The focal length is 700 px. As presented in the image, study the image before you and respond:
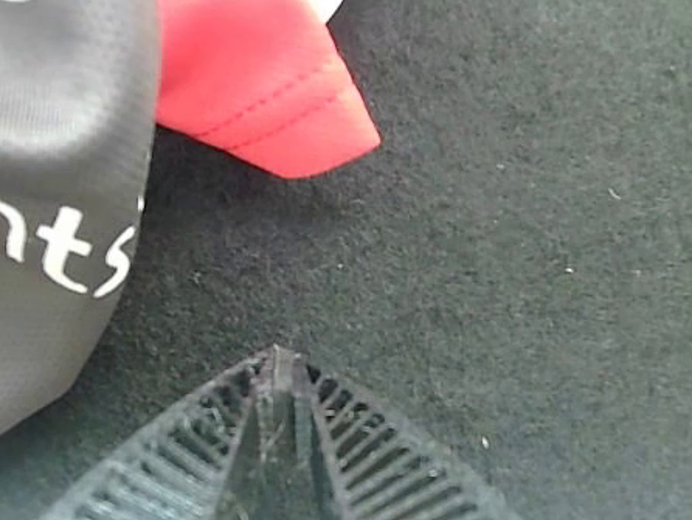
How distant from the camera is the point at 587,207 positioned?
0.13m

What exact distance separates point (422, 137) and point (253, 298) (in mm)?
45

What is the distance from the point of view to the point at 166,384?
0.436 ft

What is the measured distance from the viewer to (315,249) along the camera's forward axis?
0.13m

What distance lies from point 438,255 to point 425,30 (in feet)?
0.14

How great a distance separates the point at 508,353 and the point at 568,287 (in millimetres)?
16

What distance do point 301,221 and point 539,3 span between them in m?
0.06

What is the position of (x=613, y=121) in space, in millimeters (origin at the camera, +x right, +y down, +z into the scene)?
(50, -26, 132)

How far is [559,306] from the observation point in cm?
12.8

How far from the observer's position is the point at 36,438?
5.26 inches

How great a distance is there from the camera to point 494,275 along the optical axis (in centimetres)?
13.0

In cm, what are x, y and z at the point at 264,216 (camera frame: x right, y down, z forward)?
(-1.6, -0.8, 13.5)

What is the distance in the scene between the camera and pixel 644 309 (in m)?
0.13

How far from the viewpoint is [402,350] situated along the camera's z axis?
13.0cm

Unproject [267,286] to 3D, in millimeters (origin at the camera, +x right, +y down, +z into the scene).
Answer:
(-15, 5, 133)

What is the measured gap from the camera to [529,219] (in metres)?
0.13
